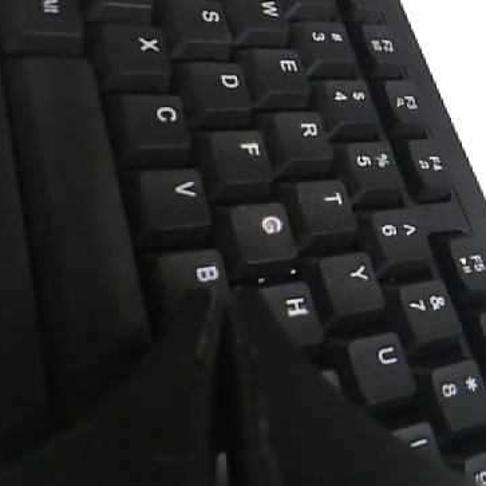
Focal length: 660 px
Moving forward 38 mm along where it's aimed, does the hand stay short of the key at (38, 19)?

yes

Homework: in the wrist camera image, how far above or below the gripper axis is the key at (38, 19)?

up by 57 mm

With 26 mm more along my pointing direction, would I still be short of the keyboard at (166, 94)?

yes

